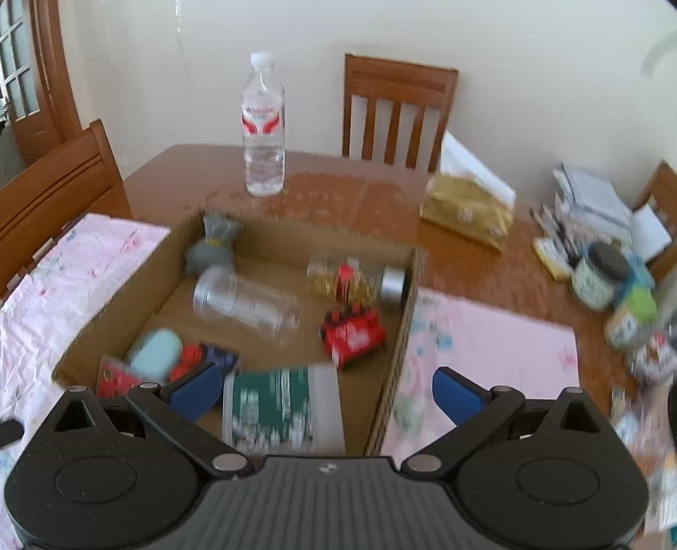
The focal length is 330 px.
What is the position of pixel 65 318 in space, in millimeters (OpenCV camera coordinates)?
(-338, 50, 301)

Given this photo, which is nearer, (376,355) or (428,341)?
(376,355)

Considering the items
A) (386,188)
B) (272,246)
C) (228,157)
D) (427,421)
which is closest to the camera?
(427,421)

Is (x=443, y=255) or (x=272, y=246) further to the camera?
(x=443, y=255)

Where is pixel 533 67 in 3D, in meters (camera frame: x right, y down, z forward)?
(0.674, -0.721, 0.819)

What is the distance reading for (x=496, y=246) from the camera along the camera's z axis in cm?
42.4

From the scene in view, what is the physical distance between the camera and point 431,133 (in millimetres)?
1071

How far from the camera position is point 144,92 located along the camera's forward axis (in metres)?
1.235

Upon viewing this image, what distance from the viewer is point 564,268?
39.8 cm

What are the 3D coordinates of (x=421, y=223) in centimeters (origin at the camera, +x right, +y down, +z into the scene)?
(12.0, -7.6, 46.6)

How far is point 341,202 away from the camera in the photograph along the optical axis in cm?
49.2

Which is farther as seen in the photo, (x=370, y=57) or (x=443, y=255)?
(x=370, y=57)

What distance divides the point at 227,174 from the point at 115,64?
1.426 m

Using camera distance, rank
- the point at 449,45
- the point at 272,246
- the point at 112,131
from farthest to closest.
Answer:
1. the point at 112,131
2. the point at 449,45
3. the point at 272,246

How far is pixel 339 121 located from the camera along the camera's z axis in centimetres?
117.6

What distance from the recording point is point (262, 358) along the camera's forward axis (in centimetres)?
28.3

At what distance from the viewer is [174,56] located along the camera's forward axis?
109.0 centimetres

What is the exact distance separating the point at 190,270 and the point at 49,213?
0.434 meters

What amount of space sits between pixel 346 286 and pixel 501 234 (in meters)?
0.249

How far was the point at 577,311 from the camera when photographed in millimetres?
356

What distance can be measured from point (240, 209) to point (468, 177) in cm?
33.1

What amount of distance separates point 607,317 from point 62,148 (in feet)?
3.193

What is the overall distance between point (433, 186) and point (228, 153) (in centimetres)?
41.7
